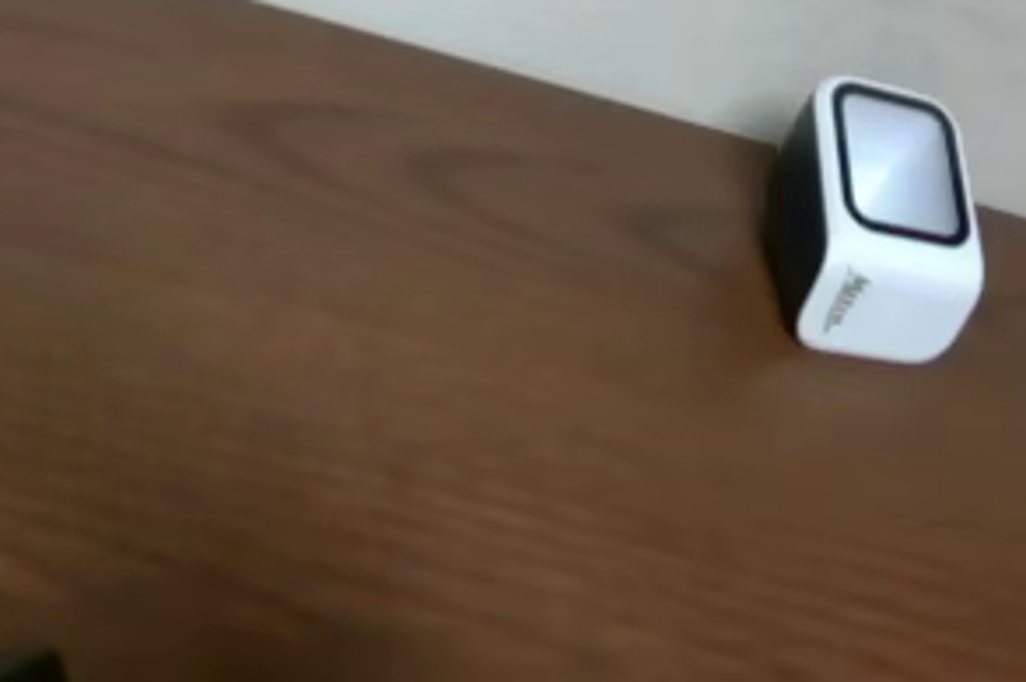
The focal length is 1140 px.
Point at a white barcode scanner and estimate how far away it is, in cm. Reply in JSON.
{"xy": [870, 215], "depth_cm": 53.5}
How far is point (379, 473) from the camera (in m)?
0.42
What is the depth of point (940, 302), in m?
0.54
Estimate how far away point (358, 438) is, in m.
0.43
